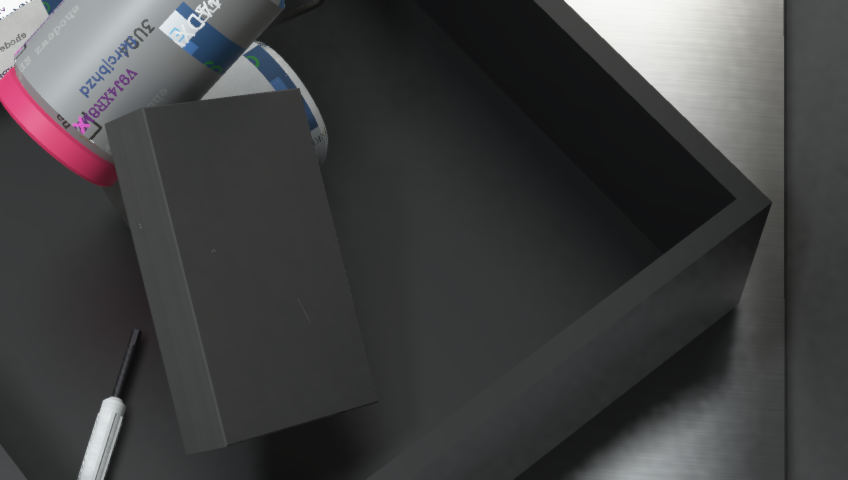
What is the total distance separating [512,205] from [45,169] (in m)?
0.280

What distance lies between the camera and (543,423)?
100.7 centimetres

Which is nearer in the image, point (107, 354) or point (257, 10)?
point (257, 10)

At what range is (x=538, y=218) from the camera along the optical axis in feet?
3.680

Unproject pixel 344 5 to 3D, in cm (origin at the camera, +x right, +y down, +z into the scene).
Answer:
(-5.0, -14.7, 119.4)

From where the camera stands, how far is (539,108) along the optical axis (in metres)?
1.134

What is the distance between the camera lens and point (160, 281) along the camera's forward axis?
0.960m

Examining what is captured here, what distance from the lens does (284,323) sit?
983 mm

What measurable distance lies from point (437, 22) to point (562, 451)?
292 millimetres

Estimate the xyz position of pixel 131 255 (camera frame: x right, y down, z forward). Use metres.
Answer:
(-0.171, 0.009, 1.110)

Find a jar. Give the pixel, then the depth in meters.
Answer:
[121, 68], 0.966 meters

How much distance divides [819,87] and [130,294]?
16.04 inches

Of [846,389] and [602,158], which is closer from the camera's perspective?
[846,389]

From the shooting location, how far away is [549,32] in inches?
41.77

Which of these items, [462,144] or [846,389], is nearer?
[846,389]

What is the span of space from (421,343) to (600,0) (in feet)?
0.870

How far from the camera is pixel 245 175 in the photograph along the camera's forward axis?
0.985m

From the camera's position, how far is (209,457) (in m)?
1.051
